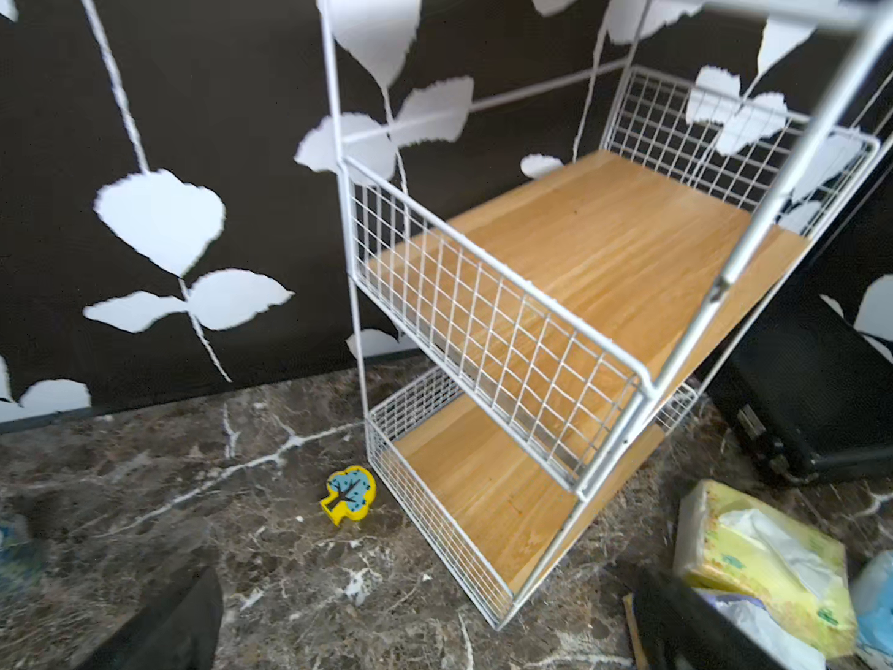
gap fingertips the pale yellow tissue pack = 16 inches.
